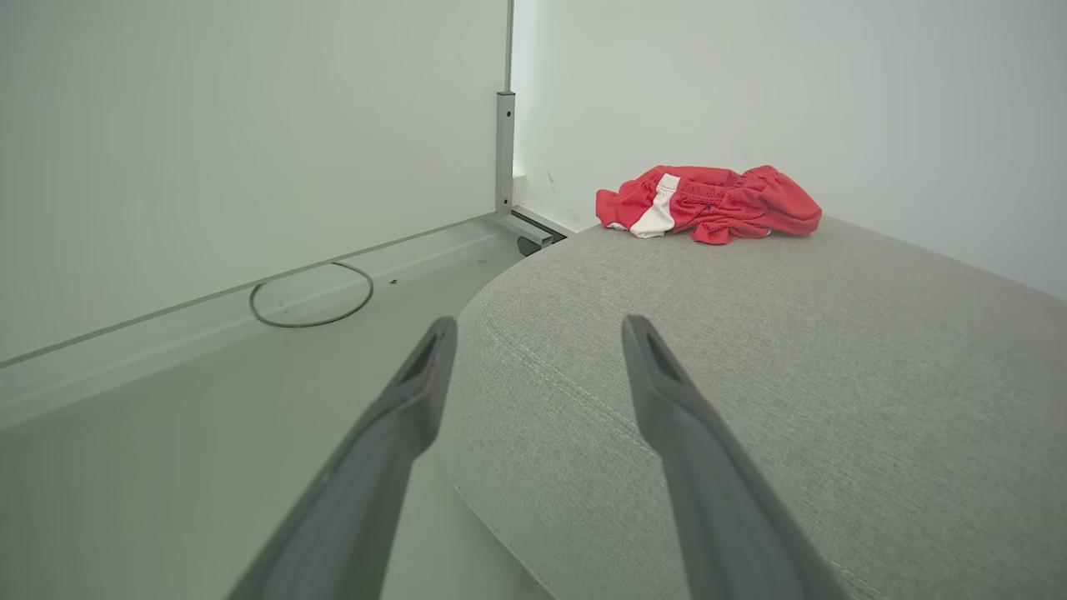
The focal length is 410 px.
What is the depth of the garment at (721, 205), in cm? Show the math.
Real size ≈ 22.9 cm
Endpoints: (596, 205), (818, 205)
Size in the image = 818 - 596 = 222 px
Depth = focal length · real size / size in the image = 410 · 22.9 / 222 = 42.3 cm
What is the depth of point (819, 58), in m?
0.593
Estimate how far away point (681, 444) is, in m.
0.074
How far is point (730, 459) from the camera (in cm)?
6.7
